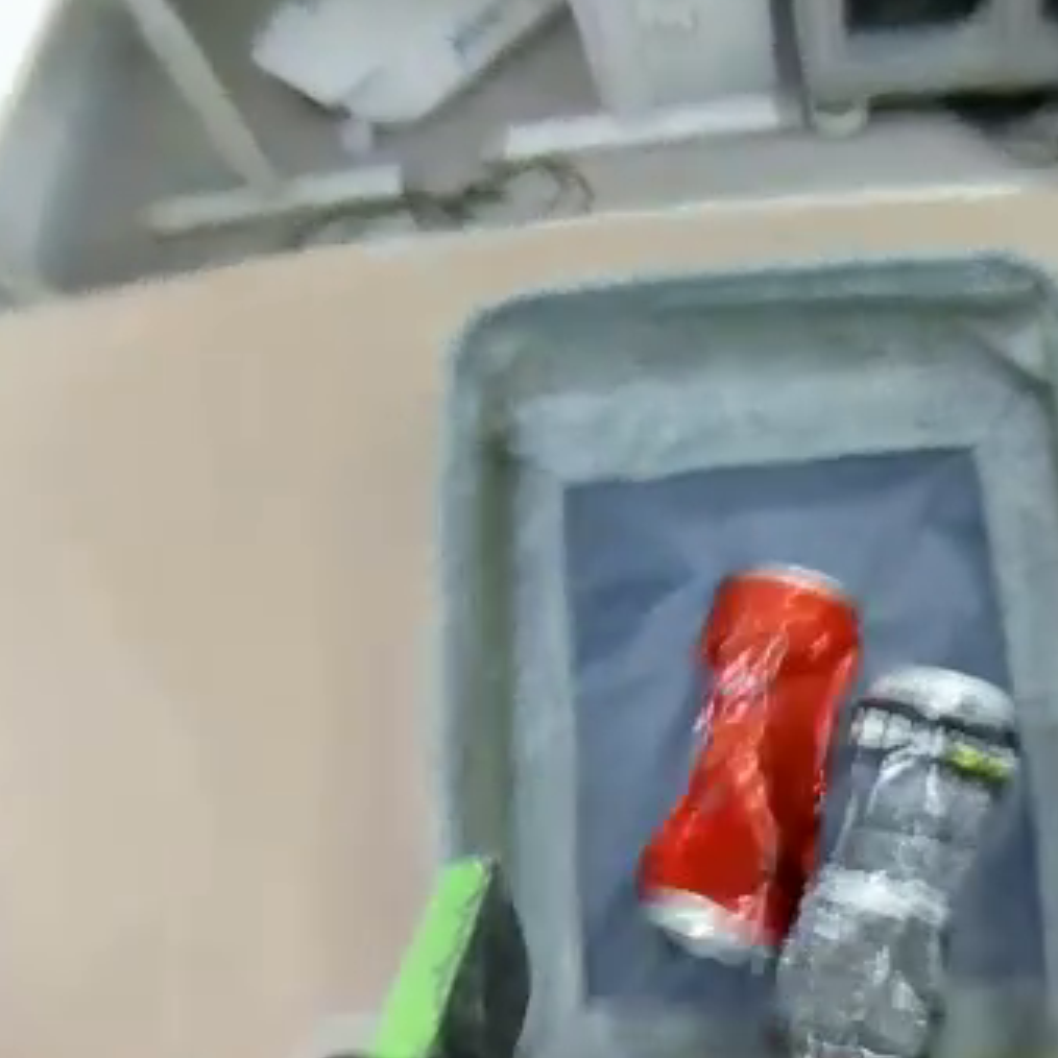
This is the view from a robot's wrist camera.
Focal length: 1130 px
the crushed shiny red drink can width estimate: 4.4 cm
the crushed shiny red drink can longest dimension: 13.1 cm
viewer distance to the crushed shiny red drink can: 34.9 cm
